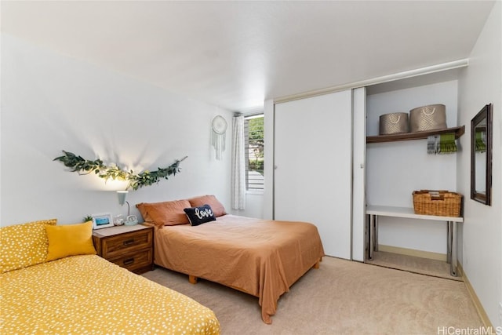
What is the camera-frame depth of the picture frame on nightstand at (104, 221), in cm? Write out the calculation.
Edges: (92, 222), (112, 218)
Actual size parallel to the image plane ≈ 25.0 cm
Apparent size = √((112 - 92)² + (222 - 218)²) = 20 px
Focal length ≈ 240 px
Distance from the camera = focal length · actual size / apparent size = 240 · 25.0 / 20 = 300.0 cm
